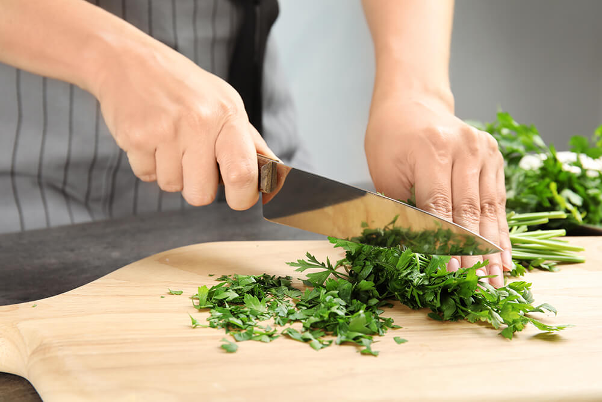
Depth comparison of the spot at <525, 135> and the spot at <480, 226>: the farther is the spot at <525, 135>.
The z-distance from the camera to the chef knife located at <358, 213> is 551 mm.
The distance between the lens and the spot at <266, 252> is 619 mm.
The distance between the camera and the spot at <223, 32> comes out to 820 mm.
The 3D distance between the chef knife located at <358, 213> and the spot at <525, 135> comes to 315 mm.
The distance of the spot at <266, 252> from the spot at <480, 226> is about 178 mm.
